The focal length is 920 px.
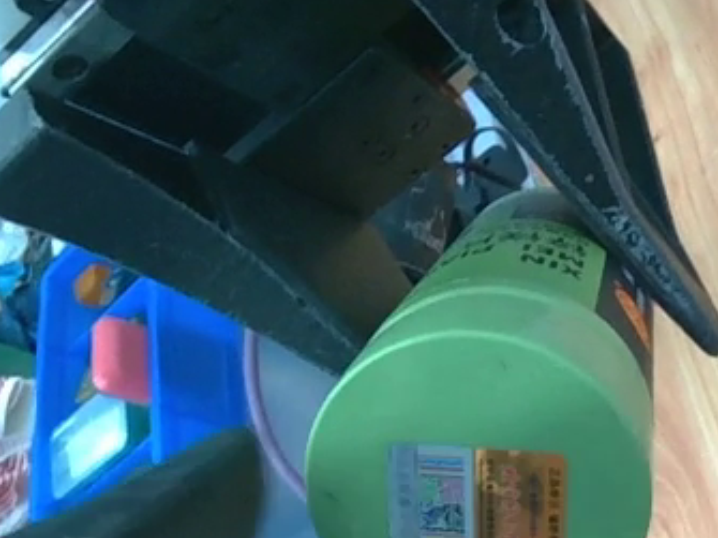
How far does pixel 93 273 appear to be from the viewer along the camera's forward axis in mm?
973

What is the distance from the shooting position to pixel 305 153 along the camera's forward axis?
0.665ft

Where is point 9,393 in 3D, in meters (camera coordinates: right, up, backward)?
(-0.509, -0.189, -1.477)

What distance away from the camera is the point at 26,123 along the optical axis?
0.162 m

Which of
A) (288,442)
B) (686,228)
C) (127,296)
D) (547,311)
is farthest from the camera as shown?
(127,296)

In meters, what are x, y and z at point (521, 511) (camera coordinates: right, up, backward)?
(0.023, -0.034, -0.125)

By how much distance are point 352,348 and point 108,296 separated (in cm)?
81.8

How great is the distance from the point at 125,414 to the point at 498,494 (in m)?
0.693

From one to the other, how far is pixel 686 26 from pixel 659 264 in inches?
16.96

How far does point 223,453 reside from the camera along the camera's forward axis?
0.138 meters

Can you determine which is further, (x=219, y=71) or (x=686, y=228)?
(x=686, y=228)

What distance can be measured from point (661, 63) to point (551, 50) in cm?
43.6

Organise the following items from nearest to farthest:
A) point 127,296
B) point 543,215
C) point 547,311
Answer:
point 547,311
point 543,215
point 127,296

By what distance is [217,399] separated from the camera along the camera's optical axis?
745 mm

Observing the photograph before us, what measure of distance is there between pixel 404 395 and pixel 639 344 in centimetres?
4.7

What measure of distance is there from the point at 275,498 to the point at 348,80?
0.568m

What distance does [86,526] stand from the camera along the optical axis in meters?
0.106

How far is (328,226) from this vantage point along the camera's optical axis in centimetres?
21.4

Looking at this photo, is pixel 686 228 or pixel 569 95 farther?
pixel 686 228

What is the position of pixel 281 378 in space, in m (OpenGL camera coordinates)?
(-0.054, -0.082, -0.701)

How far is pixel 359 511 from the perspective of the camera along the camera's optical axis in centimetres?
13.2

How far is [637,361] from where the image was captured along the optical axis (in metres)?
0.144

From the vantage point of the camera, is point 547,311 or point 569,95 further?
point 569,95
